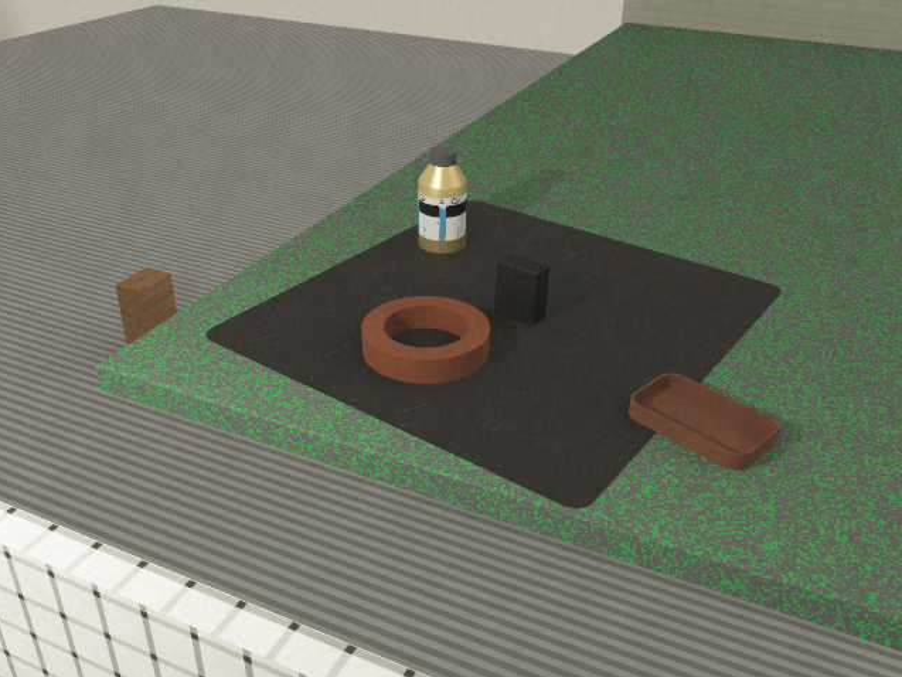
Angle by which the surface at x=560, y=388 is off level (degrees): 0
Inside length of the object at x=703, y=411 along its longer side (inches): 4.0
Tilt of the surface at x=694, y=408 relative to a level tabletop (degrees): 0
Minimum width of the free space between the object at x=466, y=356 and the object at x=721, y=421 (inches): 5.3
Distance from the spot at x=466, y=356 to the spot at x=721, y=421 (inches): 8.4
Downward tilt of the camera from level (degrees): 30
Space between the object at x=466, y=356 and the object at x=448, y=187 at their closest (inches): 5.8
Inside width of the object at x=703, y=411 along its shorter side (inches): 2.4
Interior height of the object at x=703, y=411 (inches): 0.5
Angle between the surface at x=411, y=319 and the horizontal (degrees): 90
